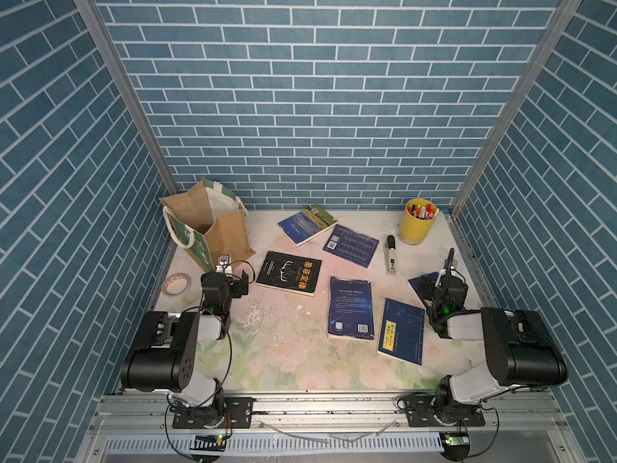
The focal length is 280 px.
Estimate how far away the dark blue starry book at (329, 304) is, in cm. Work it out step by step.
True size ≈ 18.6 cm
Opposite edges: (328, 332), (330, 277)
Size in the image = sqrt((330 - 328)^2 + (332 - 277)^2) = 55 px
Depth = focal length * true size / size in the image = 280 * 18.6 / 55 = 94.7 cm
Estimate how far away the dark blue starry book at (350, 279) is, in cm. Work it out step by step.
True size ≈ 14.1 cm
Opposite edges: (330, 277), (370, 281)
Size in the image = sqrt((370 - 330)^2 + (281 - 277)^2) = 40 px
Depth = focal length * true size / size in the image = 280 * 14.1 / 40 = 98.7 cm
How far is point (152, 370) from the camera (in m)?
0.444
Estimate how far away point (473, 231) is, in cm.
114.8
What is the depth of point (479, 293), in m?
0.995
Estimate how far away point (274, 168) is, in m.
1.109
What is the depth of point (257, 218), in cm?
121.3
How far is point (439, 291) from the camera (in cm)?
76.3
